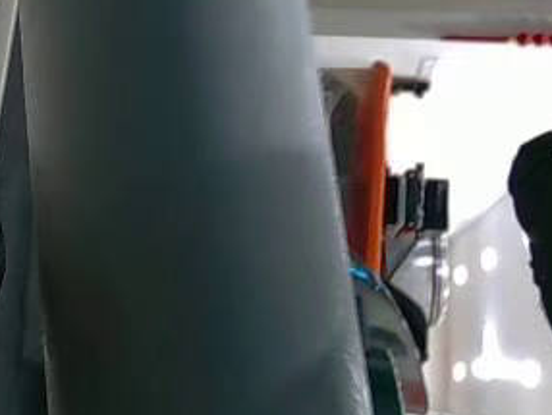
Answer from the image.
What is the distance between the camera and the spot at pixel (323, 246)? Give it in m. about 0.094 metres
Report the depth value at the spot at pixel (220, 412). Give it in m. about 0.083 metres
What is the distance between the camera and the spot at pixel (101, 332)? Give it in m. about 0.087 metres
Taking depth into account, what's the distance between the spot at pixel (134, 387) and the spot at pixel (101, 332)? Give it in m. about 0.007 metres
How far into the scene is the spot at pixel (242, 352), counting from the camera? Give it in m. about 0.085 metres
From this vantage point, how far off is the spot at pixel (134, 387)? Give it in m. about 0.085 metres
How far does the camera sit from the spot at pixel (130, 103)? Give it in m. about 0.090 metres
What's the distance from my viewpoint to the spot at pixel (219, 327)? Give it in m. about 0.085 metres
